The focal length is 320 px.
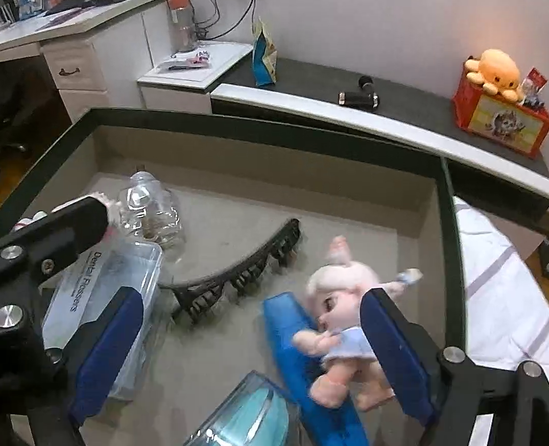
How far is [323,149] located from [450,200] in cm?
8.9

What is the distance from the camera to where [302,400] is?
0.440 ft

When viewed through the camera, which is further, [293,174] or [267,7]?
[267,7]

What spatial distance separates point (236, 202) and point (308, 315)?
0.105m

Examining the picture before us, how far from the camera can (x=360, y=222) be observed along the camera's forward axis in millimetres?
218

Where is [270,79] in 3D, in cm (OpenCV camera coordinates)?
(-0.6, -46.3, 94.4)

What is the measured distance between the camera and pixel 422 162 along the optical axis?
0.629ft

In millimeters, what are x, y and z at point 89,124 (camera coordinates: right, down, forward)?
(-154, -82, 222)

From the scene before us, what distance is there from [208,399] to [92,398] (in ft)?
0.312

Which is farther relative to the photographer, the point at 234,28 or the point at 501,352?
the point at 234,28

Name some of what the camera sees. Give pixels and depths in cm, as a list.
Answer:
- teal case (239, 437): 9.7 cm
- doll (337, 318): 13.8 cm
- dark-rimmed beige box (256, 160): 22.3 cm
- comb (239, 266): 18.0 cm

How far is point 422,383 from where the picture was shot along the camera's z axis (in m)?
0.068

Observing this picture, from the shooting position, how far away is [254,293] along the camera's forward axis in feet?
0.609

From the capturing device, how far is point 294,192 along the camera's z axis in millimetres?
229

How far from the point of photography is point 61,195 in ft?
0.681

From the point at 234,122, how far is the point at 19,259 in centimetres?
17.0

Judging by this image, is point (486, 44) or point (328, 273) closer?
point (328, 273)

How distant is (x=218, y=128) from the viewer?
0.702 ft
